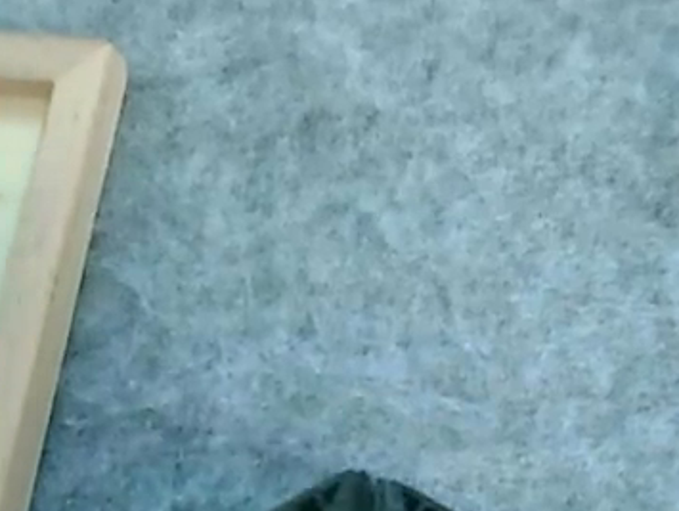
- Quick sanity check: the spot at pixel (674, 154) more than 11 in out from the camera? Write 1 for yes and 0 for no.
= 0
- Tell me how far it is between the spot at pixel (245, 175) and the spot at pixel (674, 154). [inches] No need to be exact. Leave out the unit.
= 3
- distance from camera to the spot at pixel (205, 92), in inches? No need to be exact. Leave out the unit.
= 7
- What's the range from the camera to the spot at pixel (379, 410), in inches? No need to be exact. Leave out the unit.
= 6
